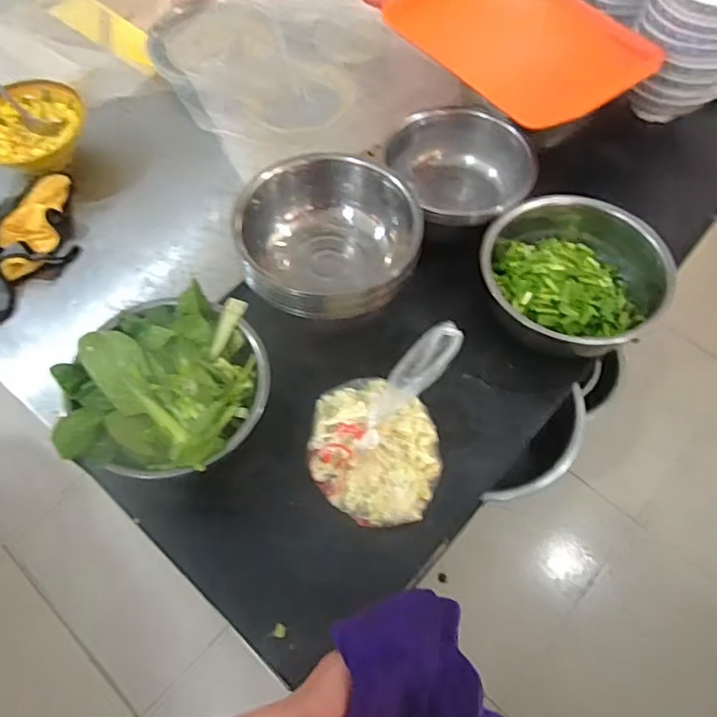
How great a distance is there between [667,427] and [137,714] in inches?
56.50

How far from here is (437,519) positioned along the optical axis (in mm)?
777

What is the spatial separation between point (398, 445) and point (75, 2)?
1.153m

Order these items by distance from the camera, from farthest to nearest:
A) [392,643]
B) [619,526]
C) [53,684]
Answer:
[619,526]
[53,684]
[392,643]

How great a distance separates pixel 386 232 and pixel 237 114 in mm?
406

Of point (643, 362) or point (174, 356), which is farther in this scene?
point (643, 362)

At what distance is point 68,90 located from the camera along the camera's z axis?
99.7 cm

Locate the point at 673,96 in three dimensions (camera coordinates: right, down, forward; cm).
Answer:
(50.8, -42.2, 98.1)

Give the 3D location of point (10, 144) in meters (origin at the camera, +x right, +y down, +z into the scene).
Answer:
(-0.589, -0.359, 0.968)

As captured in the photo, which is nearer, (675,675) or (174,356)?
(174,356)

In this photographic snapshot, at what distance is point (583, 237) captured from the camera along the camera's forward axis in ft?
3.008

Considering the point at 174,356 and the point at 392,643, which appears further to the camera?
the point at 174,356

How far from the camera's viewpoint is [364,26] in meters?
1.091

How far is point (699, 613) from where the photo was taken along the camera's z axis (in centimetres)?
134.0

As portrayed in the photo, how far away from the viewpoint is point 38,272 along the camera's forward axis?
0.898m

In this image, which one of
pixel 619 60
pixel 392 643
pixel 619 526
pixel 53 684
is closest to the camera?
pixel 392 643

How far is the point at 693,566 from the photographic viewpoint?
1388 mm

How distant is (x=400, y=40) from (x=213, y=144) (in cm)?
38.8

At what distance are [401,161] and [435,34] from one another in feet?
0.858

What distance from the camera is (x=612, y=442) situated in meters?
1.529

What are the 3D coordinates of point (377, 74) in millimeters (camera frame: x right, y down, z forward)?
(33, -511, 1075)

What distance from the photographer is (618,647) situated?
4.547 feet

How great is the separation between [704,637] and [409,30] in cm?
143.8
